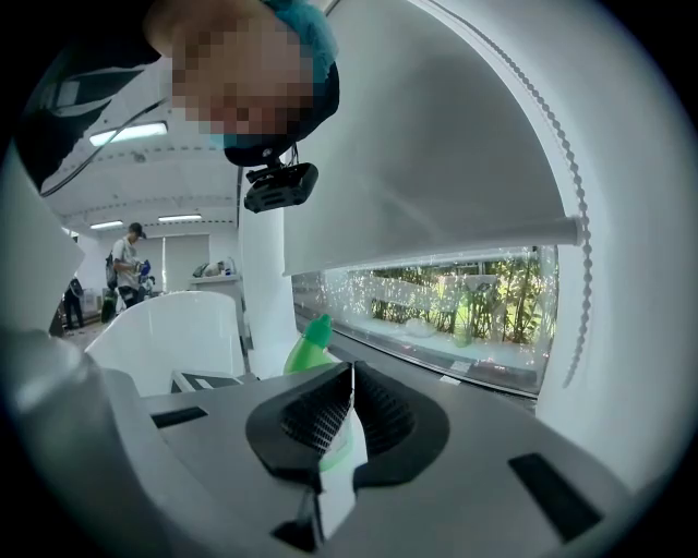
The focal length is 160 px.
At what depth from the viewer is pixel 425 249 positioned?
0.547 ft

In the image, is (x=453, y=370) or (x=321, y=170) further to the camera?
(x=321, y=170)

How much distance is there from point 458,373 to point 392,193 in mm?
382

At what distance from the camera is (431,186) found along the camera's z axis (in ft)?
0.51

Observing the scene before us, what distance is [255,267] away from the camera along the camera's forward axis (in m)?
0.63

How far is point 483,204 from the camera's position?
0.381 ft

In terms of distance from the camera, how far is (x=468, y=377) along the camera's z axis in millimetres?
270

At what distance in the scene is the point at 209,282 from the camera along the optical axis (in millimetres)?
1233

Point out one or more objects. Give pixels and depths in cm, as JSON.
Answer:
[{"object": "bottle", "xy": [311, 340], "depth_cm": 18.1}]

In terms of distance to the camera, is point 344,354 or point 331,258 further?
point 344,354

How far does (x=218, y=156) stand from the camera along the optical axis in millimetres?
1955

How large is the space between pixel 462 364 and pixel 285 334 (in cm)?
68.4

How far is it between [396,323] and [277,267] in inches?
23.07

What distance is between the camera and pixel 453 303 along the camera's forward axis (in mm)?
518

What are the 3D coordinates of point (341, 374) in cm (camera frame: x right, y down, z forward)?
(-0.5, 5.9, 9.2)

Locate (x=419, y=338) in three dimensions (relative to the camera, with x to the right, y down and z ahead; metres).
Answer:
(0.283, 0.252, 0.625)

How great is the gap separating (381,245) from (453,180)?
11.9 cm

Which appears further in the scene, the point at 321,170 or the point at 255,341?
the point at 255,341
